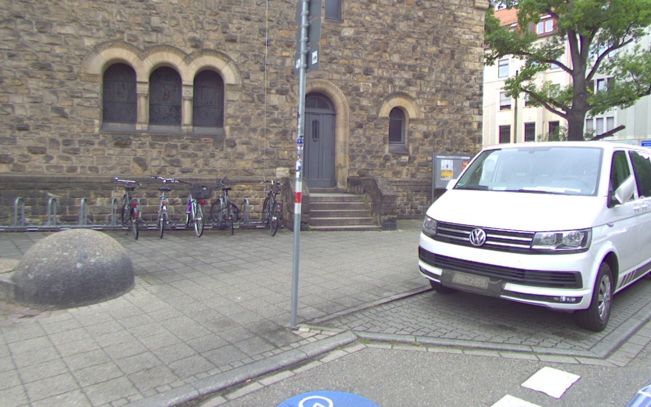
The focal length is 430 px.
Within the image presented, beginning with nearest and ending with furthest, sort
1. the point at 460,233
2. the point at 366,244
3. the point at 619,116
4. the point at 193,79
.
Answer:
the point at 460,233
the point at 366,244
the point at 193,79
the point at 619,116

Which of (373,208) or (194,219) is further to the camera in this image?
(373,208)

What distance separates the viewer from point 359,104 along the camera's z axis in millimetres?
12745

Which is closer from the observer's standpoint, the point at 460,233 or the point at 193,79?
the point at 460,233

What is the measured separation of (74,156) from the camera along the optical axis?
372 inches

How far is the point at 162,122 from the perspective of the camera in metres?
10.4

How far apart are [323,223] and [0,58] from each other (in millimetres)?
7977

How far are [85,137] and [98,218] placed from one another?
70.7 inches

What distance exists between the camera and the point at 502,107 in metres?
49.2

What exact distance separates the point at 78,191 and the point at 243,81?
455 cm

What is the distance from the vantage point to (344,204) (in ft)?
36.9

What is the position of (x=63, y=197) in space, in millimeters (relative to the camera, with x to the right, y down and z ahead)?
(-5796, -121, 9347)

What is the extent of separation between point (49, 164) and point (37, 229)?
1536mm

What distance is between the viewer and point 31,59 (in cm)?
907

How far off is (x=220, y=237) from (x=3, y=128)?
17.3ft

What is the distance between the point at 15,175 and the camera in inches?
355

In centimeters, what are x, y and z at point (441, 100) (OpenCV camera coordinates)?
(363, -313, 1366)

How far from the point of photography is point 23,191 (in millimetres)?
9081

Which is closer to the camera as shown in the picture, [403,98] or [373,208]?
[373,208]

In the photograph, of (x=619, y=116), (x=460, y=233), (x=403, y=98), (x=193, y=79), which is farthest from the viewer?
(x=619, y=116)

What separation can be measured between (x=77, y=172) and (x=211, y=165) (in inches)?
117

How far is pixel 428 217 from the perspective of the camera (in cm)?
521

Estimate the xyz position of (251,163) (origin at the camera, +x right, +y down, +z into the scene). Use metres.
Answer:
(-1.84, -0.95, 10.61)
